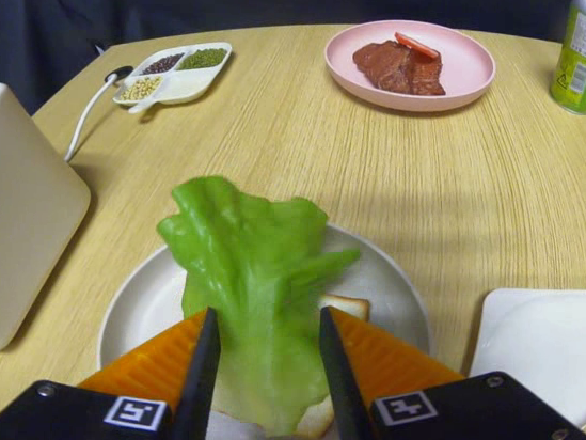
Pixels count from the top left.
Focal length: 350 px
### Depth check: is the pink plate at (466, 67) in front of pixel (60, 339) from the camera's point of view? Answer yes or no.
No

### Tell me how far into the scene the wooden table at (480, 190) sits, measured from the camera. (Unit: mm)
~258 millimeters

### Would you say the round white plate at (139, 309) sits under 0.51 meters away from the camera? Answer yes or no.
Yes

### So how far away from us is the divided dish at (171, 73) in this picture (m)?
~0.421 meters

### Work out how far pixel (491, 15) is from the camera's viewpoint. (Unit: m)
~0.417 meters

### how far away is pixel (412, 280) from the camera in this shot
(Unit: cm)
~22.5 centimeters

